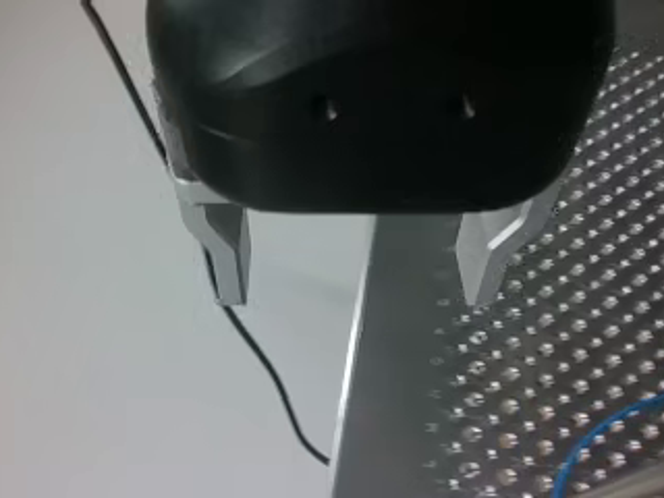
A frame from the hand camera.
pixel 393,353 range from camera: 380 mm
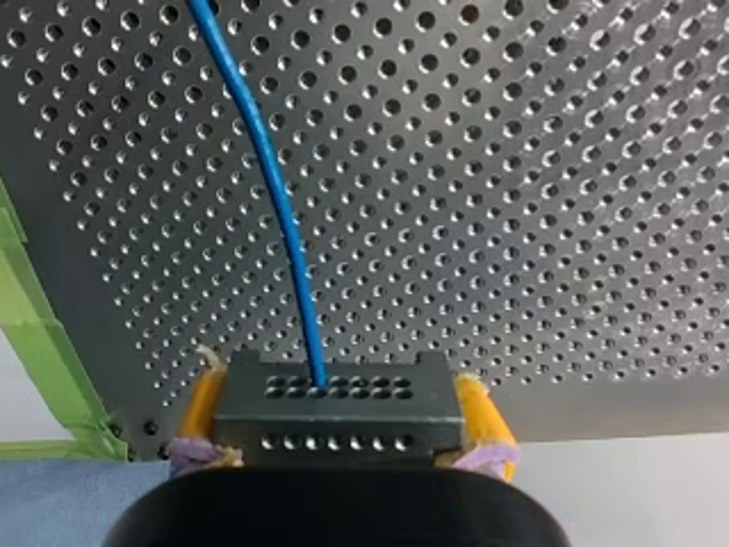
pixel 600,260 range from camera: 415 mm
